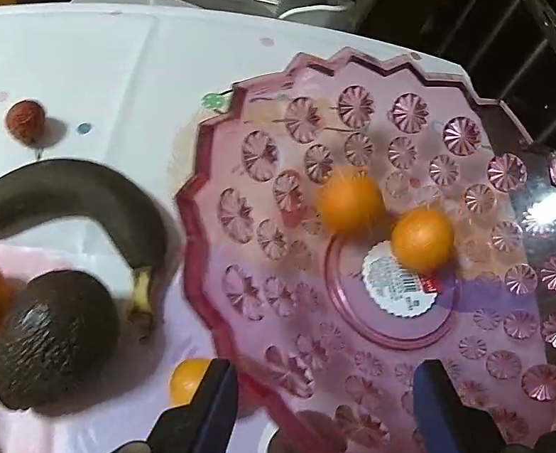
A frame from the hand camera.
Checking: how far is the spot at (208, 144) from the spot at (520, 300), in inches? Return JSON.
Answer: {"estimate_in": 8.8}
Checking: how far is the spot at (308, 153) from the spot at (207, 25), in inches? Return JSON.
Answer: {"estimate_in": 7.3}
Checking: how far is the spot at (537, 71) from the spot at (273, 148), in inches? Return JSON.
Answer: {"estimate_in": 17.6}
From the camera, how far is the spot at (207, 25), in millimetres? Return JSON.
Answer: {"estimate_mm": 366}
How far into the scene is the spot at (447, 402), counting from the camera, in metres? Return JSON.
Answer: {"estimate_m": 0.090}
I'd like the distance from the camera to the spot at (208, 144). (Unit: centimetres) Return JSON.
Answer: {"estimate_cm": 21.1}
